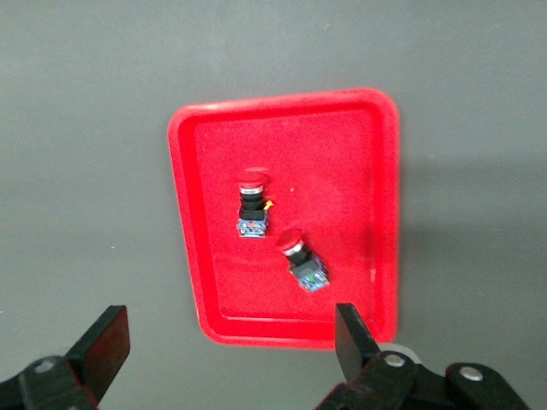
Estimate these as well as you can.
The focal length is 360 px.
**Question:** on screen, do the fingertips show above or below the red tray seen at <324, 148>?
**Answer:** Below

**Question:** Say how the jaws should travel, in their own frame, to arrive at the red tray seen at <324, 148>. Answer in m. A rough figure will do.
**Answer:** 0.09 m to the right / 0.09 m up / 0.28 m forward

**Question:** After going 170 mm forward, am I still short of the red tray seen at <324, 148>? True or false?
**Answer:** True

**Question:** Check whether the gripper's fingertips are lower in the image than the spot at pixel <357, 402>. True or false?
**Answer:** False

